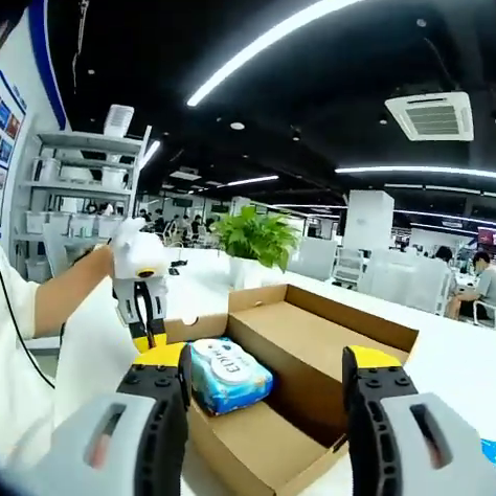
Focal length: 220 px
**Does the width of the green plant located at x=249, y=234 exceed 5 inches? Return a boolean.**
true

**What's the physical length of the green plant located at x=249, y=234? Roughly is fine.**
Roughly 13 inches at its longest.

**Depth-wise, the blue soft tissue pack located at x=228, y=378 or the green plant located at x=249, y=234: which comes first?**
The blue soft tissue pack is closer.

